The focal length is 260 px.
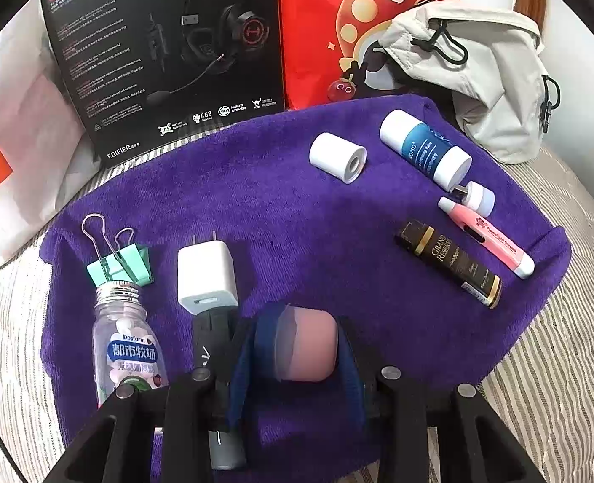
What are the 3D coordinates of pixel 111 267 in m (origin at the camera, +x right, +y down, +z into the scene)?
(-0.114, 0.014, 0.129)

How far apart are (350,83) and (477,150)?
0.474 ft

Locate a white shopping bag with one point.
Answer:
[12, 143]

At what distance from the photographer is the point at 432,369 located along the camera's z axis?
10.9cm

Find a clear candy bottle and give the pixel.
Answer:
(130, 346)

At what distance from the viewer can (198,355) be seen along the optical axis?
0.108 metres

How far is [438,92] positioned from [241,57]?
0.701ft

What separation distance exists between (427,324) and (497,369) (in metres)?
0.061

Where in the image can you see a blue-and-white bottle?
(425, 154)

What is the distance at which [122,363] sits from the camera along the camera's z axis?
0.279ft

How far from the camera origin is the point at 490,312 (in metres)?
0.121

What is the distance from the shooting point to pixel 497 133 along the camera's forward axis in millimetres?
197

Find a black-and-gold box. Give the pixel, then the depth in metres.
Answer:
(450, 264), 0.133 metres

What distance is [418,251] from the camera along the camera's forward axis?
0.141 metres

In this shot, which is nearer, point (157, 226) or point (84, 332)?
point (84, 332)

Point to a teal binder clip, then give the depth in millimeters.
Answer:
(124, 266), 131 millimeters

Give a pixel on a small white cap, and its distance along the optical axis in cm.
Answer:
(480,198), 15.2 cm

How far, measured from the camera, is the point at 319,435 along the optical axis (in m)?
0.094

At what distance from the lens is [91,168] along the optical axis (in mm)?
208

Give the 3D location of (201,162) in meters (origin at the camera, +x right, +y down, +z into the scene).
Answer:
(-0.070, -0.059, 0.176)

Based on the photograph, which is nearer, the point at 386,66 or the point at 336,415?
the point at 336,415

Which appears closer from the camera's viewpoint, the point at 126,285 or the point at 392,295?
the point at 126,285

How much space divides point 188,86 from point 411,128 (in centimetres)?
20.2
